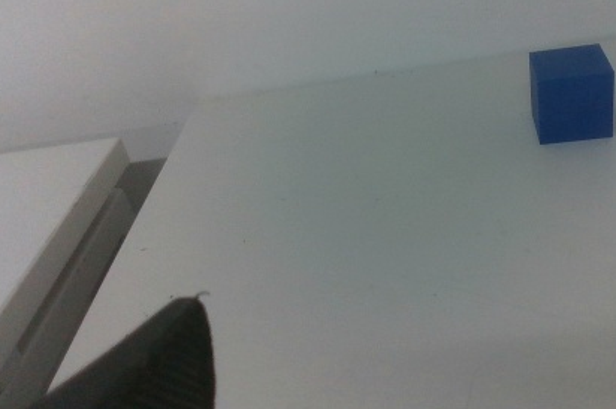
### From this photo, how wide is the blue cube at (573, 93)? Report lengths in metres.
0.052

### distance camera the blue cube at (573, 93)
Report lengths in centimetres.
44.6

